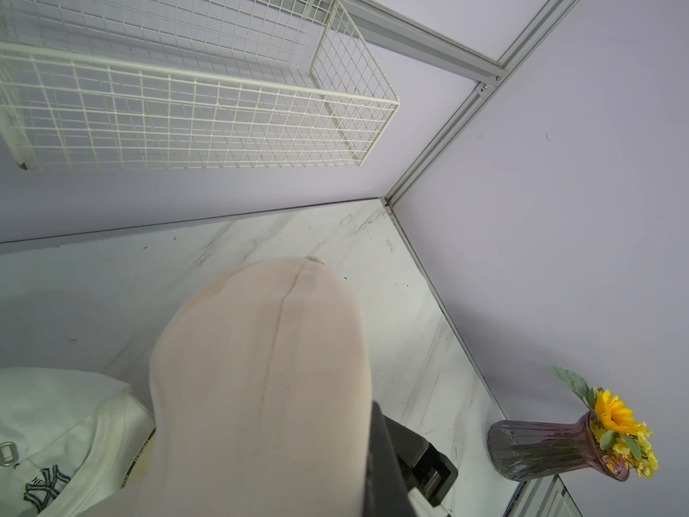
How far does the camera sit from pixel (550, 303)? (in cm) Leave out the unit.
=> 60.5
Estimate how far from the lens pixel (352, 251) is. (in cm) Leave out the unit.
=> 69.3
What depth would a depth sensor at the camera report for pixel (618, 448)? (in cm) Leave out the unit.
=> 42.7
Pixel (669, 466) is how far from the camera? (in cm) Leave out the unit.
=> 50.4
